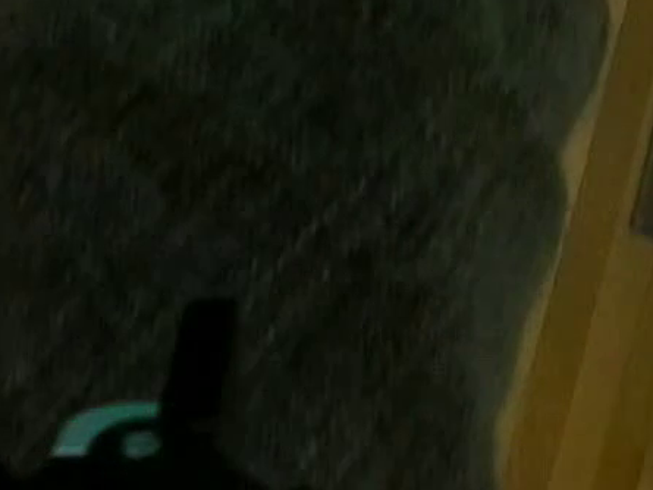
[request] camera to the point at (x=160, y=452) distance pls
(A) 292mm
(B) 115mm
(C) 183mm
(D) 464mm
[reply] B
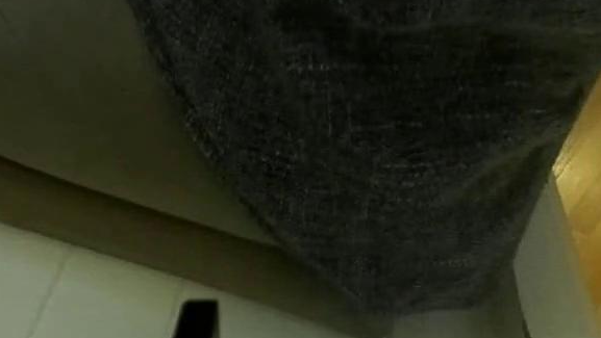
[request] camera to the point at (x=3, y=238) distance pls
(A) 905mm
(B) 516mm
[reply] B
